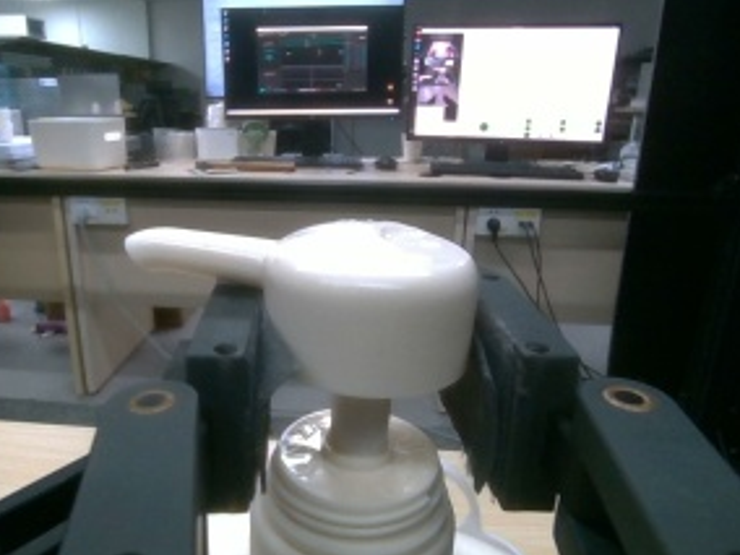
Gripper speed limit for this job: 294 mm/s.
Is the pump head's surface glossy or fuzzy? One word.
Glossy
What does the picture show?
A robot gripper's dark jaws are around the white pump top of a bottle, with a desk and lit computer monitors behind.
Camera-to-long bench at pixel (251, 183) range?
1.12 meters, roughly.
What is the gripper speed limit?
The gripper speed limit is 294 mm/s.
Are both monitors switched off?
No, both are on.
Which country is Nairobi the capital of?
Nairobi is the capital of Kenya.
